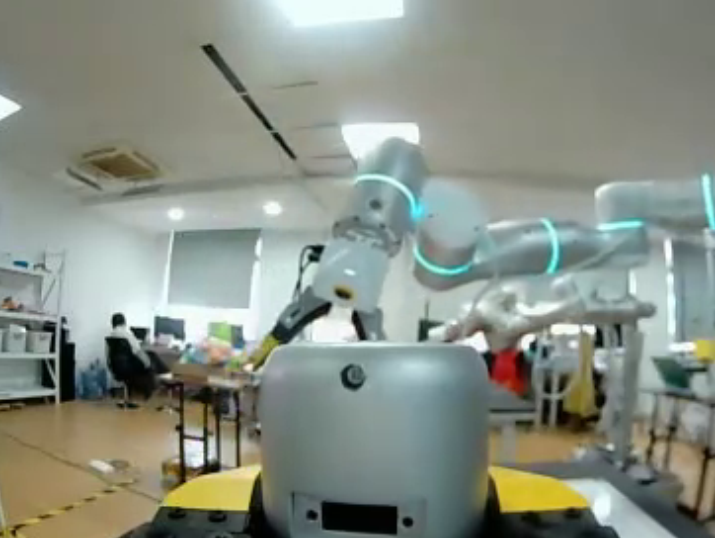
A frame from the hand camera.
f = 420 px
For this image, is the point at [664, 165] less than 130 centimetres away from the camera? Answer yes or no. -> No
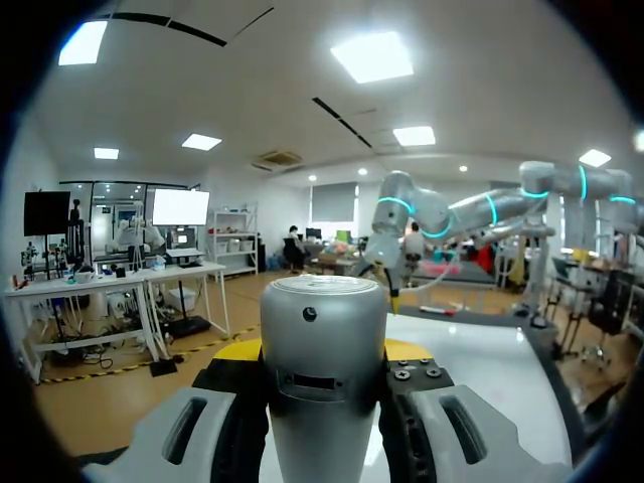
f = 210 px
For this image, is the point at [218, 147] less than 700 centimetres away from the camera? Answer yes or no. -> Yes
